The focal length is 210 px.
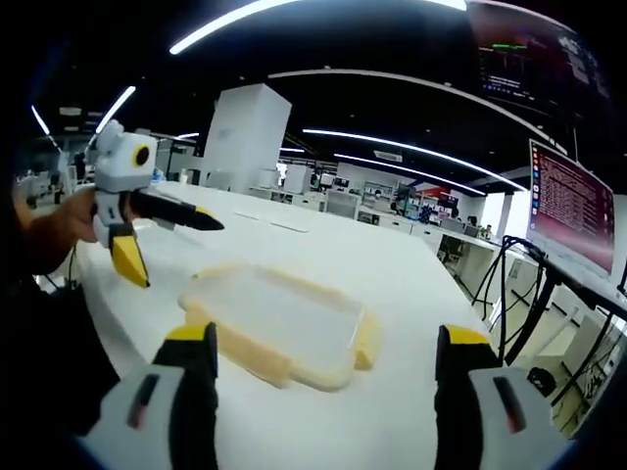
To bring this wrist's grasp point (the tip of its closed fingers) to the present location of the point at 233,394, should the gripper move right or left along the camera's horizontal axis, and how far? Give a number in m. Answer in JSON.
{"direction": "left", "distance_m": 0.074}

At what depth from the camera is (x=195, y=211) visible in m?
0.228

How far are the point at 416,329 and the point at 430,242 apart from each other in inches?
93.62

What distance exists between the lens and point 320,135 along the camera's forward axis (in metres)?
5.076

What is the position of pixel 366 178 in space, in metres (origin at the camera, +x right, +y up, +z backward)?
(1.124, 1.531, -5.148)

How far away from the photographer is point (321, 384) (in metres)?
0.132

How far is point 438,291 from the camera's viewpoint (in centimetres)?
36.7

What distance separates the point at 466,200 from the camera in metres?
4.759

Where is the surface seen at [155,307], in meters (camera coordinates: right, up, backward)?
(-0.177, -0.074, -0.154)

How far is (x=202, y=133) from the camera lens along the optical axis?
3.358 meters

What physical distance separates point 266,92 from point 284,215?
3.258 meters

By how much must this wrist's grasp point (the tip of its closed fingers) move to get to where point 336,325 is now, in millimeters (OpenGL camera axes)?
(3, -42, -86)

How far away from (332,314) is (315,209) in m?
2.483

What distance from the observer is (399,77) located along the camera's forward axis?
77.81 inches

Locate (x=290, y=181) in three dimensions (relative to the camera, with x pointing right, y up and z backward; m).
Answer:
(-0.465, 0.787, -2.809)

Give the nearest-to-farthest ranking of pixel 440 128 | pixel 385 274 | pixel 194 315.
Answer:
pixel 194 315 → pixel 385 274 → pixel 440 128

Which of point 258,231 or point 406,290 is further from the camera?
point 258,231

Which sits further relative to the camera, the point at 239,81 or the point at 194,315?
the point at 239,81

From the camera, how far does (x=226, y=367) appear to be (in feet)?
0.412

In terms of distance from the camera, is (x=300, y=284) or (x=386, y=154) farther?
(x=386, y=154)

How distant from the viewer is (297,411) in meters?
0.103

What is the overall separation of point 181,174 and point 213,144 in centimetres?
208.9

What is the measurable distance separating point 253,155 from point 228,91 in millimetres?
1544

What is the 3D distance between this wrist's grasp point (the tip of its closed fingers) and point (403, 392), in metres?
0.094

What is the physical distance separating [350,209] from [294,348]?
2.393 metres

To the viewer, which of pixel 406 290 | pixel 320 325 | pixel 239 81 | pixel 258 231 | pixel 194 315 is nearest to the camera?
pixel 194 315

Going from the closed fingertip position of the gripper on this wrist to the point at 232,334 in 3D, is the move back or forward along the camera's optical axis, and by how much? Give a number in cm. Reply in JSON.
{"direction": "forward", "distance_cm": 2.0}
